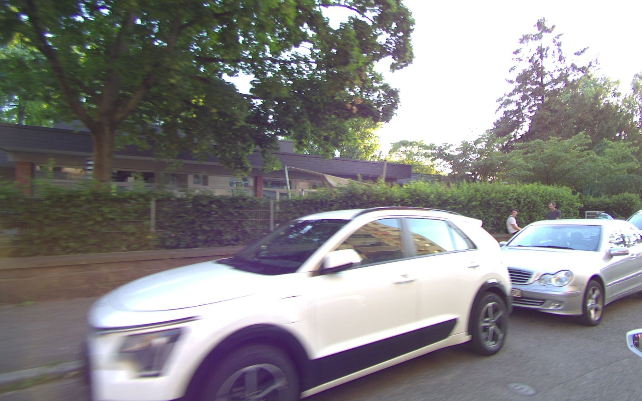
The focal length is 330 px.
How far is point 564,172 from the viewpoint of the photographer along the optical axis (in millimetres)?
21152

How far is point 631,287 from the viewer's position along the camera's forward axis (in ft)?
18.7

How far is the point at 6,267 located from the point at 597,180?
32.2m

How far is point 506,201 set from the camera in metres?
12.4

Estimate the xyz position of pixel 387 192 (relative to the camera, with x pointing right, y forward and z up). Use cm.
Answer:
(187, 967, 29)

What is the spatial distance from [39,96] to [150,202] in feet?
8.70

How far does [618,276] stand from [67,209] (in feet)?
30.8

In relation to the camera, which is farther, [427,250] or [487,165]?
[487,165]

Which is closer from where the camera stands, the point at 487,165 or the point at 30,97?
the point at 30,97

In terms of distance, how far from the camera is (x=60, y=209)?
19.3 feet

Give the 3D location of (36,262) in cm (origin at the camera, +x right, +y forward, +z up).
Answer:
(-448, 514, -89)

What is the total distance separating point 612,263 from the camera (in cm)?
492

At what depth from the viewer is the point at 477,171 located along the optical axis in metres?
17.5

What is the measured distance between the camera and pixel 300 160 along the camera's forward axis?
49.3 feet

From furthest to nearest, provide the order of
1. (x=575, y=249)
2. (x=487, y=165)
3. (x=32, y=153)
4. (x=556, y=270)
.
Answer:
(x=487, y=165) → (x=32, y=153) → (x=575, y=249) → (x=556, y=270)

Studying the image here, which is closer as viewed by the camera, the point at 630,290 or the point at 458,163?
the point at 630,290

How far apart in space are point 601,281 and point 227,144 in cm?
891

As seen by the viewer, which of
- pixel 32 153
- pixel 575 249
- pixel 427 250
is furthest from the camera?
pixel 32 153

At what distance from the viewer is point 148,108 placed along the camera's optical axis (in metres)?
7.81

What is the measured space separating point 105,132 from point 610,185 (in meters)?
30.7

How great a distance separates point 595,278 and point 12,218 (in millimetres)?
9238

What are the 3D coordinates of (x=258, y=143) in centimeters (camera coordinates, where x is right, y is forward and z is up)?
(-202, 1023, 178)

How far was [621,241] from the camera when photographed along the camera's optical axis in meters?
5.51
